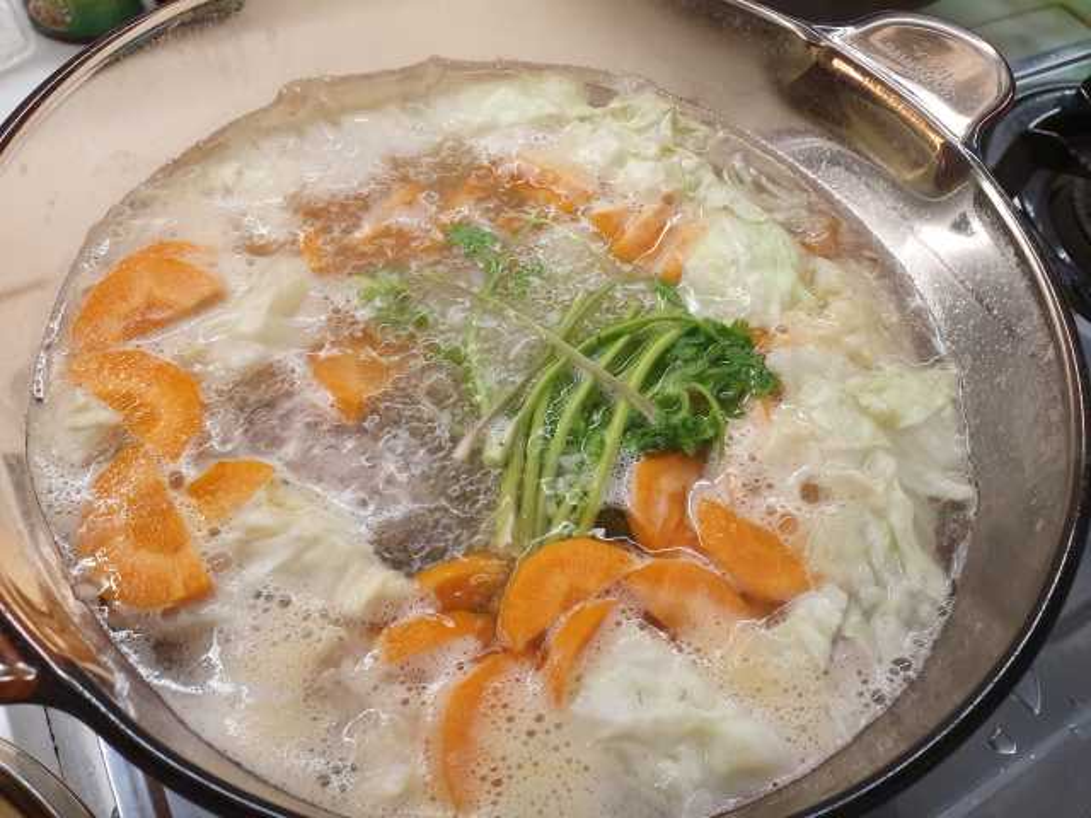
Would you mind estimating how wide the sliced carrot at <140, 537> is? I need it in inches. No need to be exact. I'd put it at 1 in.
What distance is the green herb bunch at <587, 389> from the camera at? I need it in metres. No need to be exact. Somewhere near 0.37 m.
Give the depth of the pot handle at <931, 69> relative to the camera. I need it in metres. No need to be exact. Looks like 0.40 m.
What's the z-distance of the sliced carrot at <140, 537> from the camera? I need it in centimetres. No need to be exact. About 34 cm from the camera.
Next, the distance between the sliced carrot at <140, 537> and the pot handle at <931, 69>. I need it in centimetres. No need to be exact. It comes to 24 cm.
